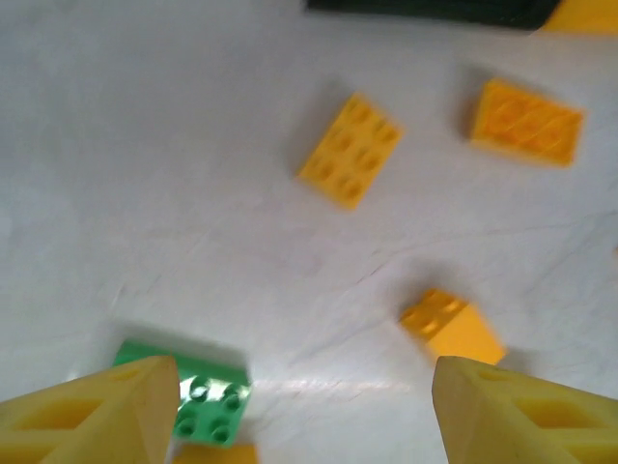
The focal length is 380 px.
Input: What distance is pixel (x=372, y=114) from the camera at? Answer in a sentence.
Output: I'd estimate 179 mm.
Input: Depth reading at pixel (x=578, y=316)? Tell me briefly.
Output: Around 249 mm.
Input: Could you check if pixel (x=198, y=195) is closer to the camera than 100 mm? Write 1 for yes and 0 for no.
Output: 0
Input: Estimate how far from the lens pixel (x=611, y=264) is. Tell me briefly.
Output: 252 mm, roughly.
